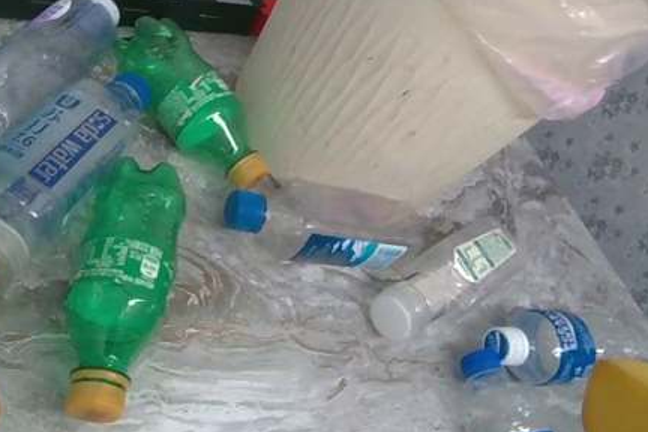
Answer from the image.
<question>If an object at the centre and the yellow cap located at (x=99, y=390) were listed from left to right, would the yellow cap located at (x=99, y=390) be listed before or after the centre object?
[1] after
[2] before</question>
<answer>2</answer>
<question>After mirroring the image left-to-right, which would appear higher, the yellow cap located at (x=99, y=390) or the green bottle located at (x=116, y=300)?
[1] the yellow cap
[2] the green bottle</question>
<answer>2</answer>
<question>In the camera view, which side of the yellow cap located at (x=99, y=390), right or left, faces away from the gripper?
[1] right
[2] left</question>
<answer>2</answer>
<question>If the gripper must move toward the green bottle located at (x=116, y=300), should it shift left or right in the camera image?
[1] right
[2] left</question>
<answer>2</answer>
